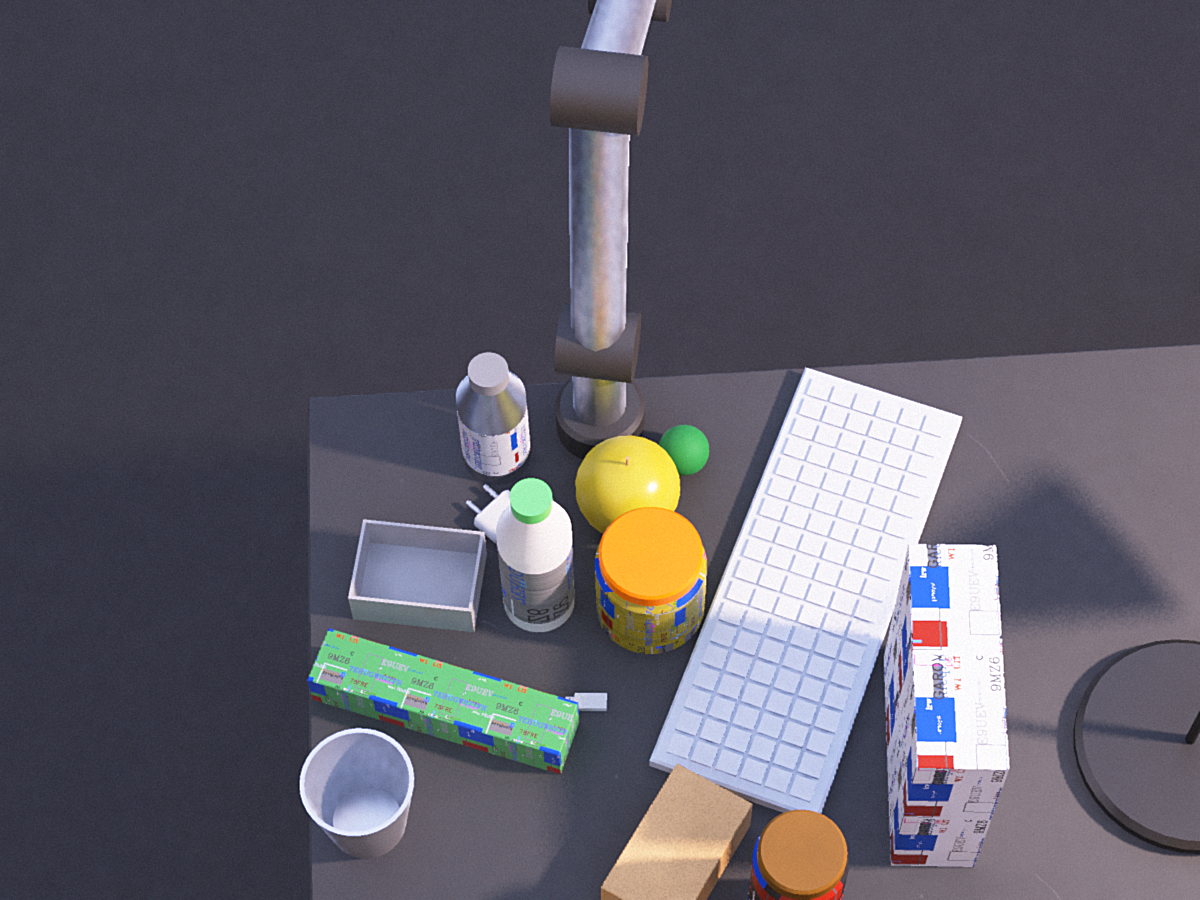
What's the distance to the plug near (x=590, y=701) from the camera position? 6.1 feet.
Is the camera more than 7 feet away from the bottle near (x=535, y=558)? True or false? False.
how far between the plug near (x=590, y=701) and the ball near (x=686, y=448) 0.7 feet.
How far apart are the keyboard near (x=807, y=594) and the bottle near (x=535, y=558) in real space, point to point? 0.8 feet.
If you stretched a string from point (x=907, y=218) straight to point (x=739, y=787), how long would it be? 4.2 feet.
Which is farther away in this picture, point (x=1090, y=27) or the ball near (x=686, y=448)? Point (x=1090, y=27).
